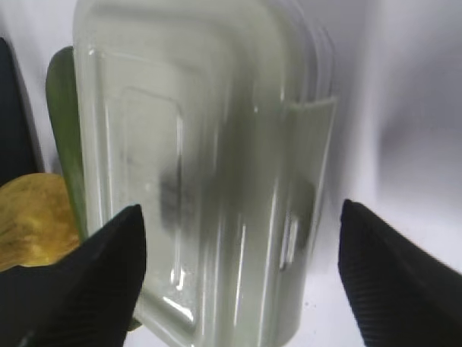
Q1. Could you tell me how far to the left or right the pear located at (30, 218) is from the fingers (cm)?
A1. 13.5 cm to the left.

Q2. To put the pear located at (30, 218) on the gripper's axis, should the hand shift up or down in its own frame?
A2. Down.

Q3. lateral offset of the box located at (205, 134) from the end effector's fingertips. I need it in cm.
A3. 1.0 cm to the left.

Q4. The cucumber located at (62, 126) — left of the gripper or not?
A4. Yes.

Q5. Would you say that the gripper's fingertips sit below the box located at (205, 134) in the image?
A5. Yes.

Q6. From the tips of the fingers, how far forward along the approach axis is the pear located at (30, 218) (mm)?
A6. 109 mm.

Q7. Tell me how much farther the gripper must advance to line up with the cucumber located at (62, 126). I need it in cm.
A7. 9.8 cm.

